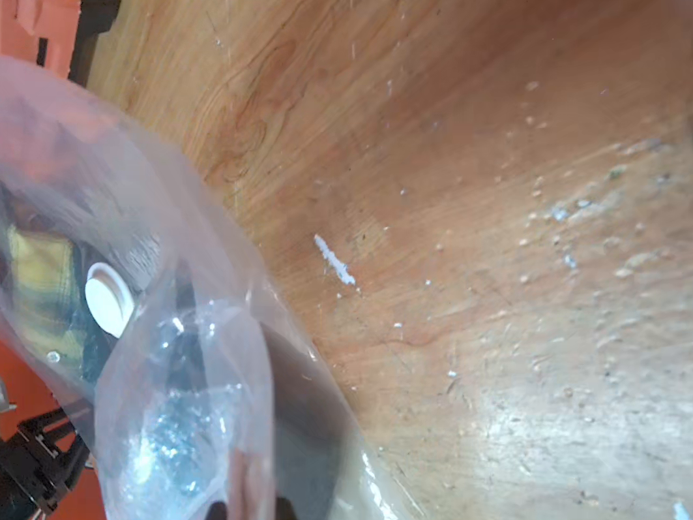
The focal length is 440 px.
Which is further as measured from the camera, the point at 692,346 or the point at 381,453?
the point at 381,453

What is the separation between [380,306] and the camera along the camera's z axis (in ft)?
0.663

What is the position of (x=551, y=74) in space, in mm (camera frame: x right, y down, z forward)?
(55, -48, 141)

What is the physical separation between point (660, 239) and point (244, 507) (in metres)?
0.126

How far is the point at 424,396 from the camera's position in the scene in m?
0.202

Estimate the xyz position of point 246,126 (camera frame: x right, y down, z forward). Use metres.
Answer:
(-0.051, -0.063, 0.217)

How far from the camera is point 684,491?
0.505 ft

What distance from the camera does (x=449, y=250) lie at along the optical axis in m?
0.175

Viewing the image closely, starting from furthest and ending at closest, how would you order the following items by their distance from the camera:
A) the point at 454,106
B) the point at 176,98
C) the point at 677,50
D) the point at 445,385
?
the point at 176,98
the point at 445,385
the point at 454,106
the point at 677,50

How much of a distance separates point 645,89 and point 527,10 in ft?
0.118

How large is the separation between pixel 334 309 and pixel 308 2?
0.411ft

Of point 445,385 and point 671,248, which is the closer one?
point 671,248

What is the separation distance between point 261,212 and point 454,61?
115 millimetres

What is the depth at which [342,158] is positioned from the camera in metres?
0.190

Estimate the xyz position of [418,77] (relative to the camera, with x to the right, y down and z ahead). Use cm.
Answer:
(2.3, -5.8, 16.2)

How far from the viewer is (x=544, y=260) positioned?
6.16 inches

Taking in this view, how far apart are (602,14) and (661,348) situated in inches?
3.42

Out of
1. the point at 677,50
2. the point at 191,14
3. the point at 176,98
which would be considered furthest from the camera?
the point at 176,98

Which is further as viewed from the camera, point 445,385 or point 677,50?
point 445,385

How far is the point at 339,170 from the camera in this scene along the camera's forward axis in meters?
0.193

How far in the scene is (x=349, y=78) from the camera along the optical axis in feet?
0.581

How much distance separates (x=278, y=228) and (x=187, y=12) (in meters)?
0.115

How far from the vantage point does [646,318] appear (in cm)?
14.6
